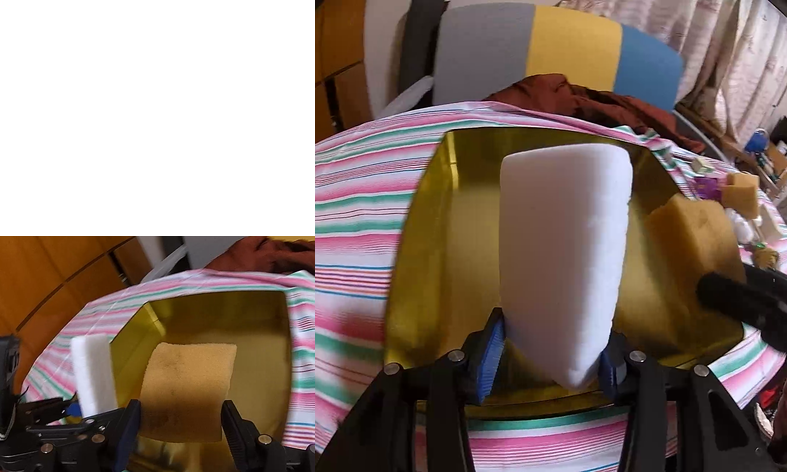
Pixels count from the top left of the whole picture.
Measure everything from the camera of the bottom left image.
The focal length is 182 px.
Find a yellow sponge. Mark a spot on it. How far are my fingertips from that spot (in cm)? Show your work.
Where the fingertips would meet: pixel (180, 405), depth ≈ 12.9 cm
Yellow sponge: pixel (189, 391), depth ≈ 11.4 cm
Ahead = object depth - fingertip depth = 11.4 - 12.9 = -1.5 cm
Right of the fingertips ≈ 0.5 cm
Down from the fingertips ≈ -1.4 cm
Straight-line distance = √(ahead² + right² + down²) = √((-1.5)² + 0.5² + (-1.4)²) = 2.1 cm
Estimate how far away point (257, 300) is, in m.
0.26
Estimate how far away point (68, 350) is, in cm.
51.3
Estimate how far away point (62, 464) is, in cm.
5.9
